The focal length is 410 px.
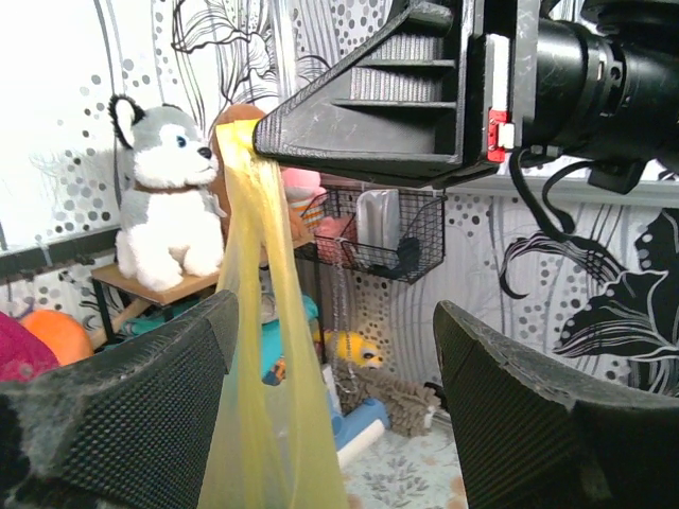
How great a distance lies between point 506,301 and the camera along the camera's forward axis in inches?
29.07

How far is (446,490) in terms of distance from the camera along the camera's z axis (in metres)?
0.660

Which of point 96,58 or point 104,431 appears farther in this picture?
point 96,58

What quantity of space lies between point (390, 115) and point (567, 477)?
13.5 cm

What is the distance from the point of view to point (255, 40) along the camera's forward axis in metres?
0.820

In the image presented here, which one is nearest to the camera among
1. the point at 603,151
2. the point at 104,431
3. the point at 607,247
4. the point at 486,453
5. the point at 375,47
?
the point at 104,431

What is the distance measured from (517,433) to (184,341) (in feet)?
0.252

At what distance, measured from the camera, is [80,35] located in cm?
59.4

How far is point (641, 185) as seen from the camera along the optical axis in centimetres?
55.6

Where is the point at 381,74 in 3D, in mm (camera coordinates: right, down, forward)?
(16, -72, 160)

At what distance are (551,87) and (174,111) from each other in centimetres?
48.2

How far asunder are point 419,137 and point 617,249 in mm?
577

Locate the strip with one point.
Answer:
(264, 424)

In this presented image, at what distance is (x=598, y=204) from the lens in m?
0.597

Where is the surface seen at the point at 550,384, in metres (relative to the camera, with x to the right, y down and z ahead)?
(0.039, 0.023, 0.076)

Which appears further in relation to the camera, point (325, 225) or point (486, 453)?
point (325, 225)

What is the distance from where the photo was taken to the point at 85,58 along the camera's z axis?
60.3 centimetres

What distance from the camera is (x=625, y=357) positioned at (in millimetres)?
639
